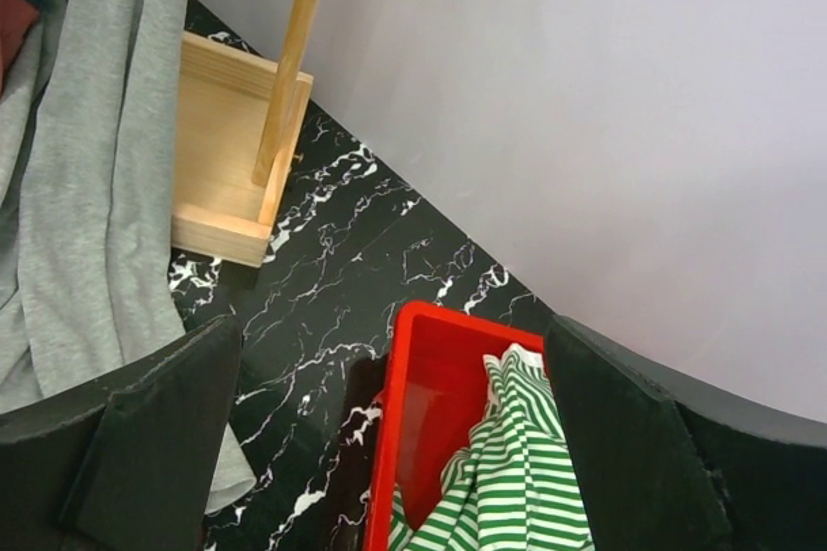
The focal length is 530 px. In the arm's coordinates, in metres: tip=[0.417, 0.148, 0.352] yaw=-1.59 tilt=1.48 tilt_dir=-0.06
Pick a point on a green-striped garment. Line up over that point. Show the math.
Green-striped garment: at (508, 519)
Spot straight below the gripper: (238, 514)
Gap right in the image ≈ 0.169 m
Gap up in the image ≈ -0.011 m
Image right, in the arm's axes = (cos(yaw), sin(yaw)) = (cos(-1.59), sin(-1.59)) = (-0.019, -1.000)
Image up, in the arm's axes = (-sin(yaw), cos(yaw)) = (1.000, -0.019)
Move = gap right × image right + gap up × image up = 0.169 × (-0.019, -1.000) + (-0.011) × (1.000, -0.019) = (-0.014, -0.169) m
Goal = tip + move = (0.417, 0.148) + (-0.014, -0.169) = (0.403, -0.021) m
Distance to move = √((-0.014)² + (-0.169)²) = 0.170 m
Already lined up (within 0.02 m)? 0.170 ≥ 0.02, so no
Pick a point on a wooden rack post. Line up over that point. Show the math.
Wooden rack post: at (276, 125)
Spot straight below the gripper: (238, 514)
Gap right in the image ≈ -0.030 m, ignoring height (the point only appears right of the landing spot because of the viewpoint)
Gap up in the image ≈ 0.315 m
Image right, in the arm's axes = (cos(yaw), sin(yaw)) = (cos(-1.59), sin(-1.59)) = (-0.019, -1.000)
Image up, in the arm's axes = (-sin(yaw), cos(yaw)) = (1.000, -0.019)
Move = gap right × image right + gap up × image up = -0.030 × (-0.019, -1.000) + 0.315 × (1.000, -0.019) = (0.316, 0.024) m
Goal = tip + move = (0.417, 0.148) + (0.316, 0.024) = (0.733, 0.172) m
Distance to move = √(0.316² + 0.024²) = 0.317 m
Already lined up (within 0.02 m)? 0.317 ≥ 0.02, so no
